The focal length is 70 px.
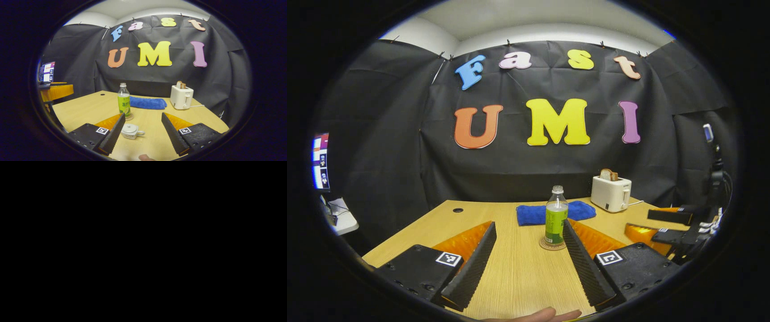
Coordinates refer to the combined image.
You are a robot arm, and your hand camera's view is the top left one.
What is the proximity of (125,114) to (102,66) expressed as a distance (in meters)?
0.952

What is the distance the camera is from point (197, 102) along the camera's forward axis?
54.6 cm

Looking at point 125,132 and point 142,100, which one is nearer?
point 125,132

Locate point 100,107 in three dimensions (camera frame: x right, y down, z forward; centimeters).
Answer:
(-32.0, 17.7, 49.0)

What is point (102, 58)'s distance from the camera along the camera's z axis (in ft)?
3.188

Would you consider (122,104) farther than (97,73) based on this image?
No

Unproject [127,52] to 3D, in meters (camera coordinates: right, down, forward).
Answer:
(-0.187, -0.497, 0.833)

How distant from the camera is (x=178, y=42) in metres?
0.572

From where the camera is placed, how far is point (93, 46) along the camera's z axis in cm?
88.4

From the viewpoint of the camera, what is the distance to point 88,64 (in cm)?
89.9

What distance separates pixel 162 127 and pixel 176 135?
0.288 m

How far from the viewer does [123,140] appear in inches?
8.02

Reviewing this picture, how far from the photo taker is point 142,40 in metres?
0.734

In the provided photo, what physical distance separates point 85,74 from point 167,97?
122.4 cm

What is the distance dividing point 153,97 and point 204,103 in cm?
61.2

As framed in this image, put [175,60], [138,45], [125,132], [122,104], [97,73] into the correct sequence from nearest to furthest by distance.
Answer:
[125,132], [122,104], [175,60], [138,45], [97,73]

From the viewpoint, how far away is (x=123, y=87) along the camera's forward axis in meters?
0.343
